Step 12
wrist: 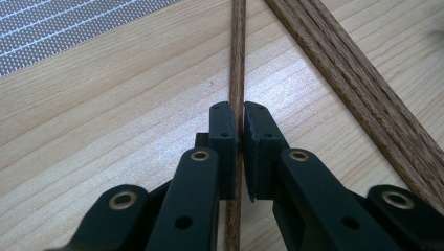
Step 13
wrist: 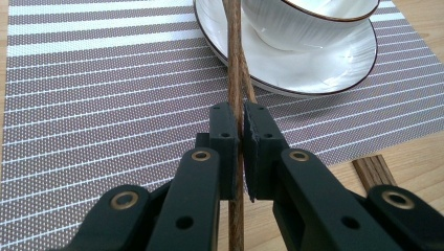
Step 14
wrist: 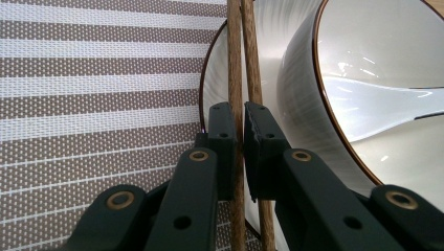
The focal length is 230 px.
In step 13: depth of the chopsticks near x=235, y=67 It's 11.4 cm away.
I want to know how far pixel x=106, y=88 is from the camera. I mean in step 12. About 11.9 cm from the camera.
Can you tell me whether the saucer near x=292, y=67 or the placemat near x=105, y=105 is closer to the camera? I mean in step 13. That would be the placemat.
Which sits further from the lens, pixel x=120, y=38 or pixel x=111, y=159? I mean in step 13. Pixel x=120, y=38 is deeper.
